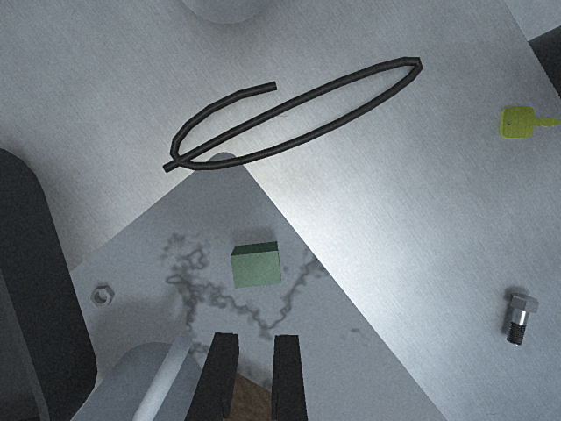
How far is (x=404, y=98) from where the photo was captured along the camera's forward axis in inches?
9.31

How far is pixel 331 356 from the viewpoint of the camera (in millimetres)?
260

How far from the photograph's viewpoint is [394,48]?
0.761 feet

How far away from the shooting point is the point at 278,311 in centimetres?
25.4

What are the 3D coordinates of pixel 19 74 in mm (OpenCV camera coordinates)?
(-173, -90, 229)

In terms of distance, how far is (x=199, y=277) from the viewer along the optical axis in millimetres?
249

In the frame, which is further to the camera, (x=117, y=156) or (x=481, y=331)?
(x=481, y=331)

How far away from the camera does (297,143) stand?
23.3cm

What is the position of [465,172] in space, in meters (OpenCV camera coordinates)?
(0.131, -0.027, 0.244)

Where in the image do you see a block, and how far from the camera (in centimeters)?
(256, 265), 22.1 centimeters

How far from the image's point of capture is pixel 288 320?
0.26 m

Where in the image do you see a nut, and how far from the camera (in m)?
[98,299], 0.247 m

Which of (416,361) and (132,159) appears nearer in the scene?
(132,159)

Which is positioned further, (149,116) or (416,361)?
(416,361)

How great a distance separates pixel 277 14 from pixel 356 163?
0.367 feet

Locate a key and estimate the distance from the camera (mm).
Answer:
(521, 122), 237 mm

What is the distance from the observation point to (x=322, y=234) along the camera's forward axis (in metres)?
0.25

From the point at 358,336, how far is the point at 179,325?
133mm

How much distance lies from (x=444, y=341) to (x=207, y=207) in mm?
204

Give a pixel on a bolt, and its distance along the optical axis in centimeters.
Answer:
(520, 316), 24.7 centimeters

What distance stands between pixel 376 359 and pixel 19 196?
0.27m

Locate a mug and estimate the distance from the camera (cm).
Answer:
(138, 378), 21.2 cm
